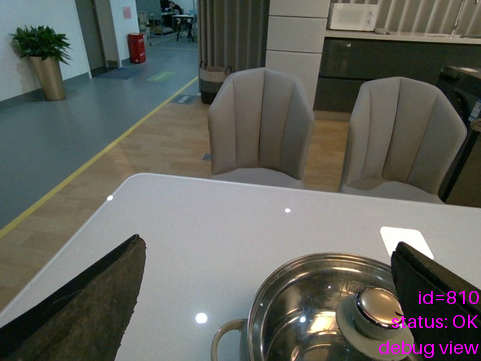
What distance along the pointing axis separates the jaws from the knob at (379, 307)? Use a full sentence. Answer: Projected onto the approach axis, the distance from the fingertips to the knob at (379, 307) comes to 10.0 cm.
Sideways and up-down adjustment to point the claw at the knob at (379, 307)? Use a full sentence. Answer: You point straight at the knob at (379, 307) after moving 11.8 cm to the right and 16.1 cm down.
